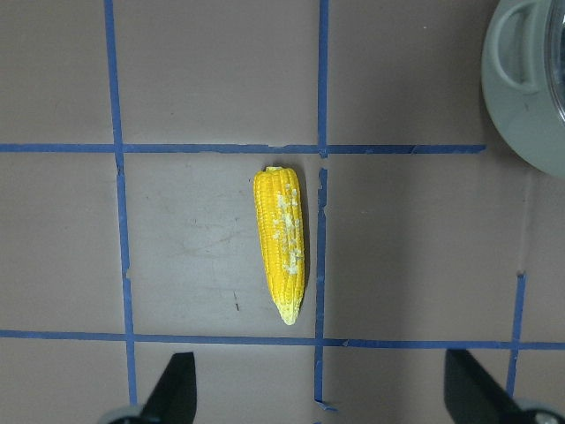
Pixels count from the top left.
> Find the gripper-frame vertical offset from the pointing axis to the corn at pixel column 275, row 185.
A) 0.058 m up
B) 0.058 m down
A
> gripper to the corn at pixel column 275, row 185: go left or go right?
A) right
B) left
B
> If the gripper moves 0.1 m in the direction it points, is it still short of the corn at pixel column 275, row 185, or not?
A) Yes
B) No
A
